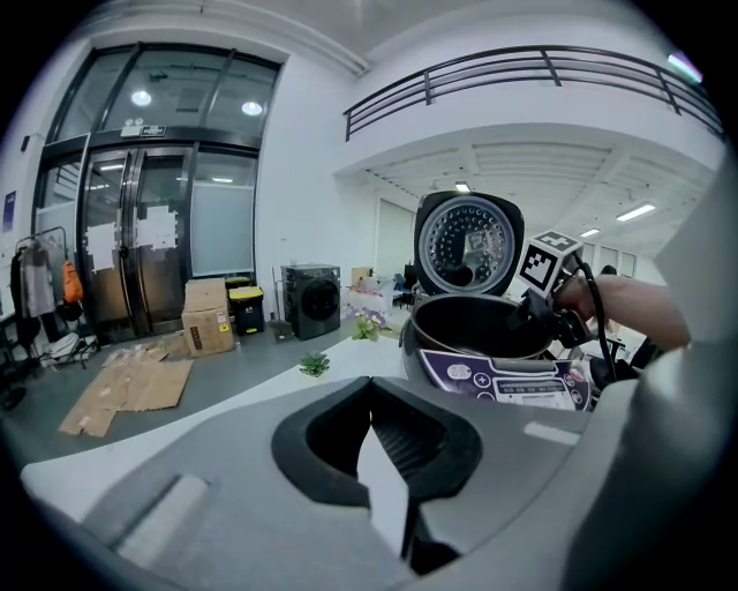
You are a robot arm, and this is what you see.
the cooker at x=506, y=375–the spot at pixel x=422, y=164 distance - 3.34 m
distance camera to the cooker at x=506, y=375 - 0.12 m
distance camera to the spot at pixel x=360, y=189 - 3.04 m
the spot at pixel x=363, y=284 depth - 3.39 m
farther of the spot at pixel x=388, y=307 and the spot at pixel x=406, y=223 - The spot at pixel x=406, y=223
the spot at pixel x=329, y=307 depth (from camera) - 2.20 m
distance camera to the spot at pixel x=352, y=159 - 2.24 m
